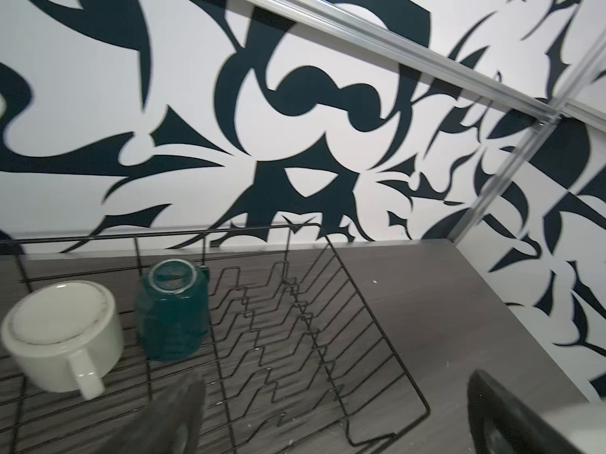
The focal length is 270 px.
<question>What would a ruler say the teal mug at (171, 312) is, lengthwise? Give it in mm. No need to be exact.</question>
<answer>approximately 129 mm</answer>
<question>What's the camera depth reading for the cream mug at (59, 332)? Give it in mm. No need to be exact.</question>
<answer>approximately 257 mm</answer>
